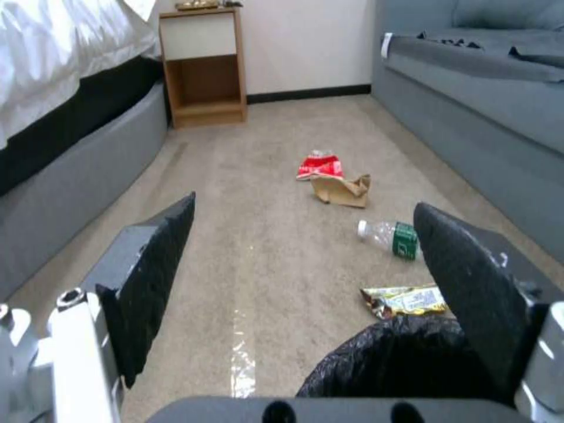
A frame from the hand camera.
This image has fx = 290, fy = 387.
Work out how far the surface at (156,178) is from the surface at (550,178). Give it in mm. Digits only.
1203
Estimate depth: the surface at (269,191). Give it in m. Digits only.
0.998
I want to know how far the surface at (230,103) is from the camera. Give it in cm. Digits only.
162.5
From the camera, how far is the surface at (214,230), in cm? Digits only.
83.9
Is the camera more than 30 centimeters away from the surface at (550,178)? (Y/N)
Y
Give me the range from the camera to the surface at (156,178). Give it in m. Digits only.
1.117
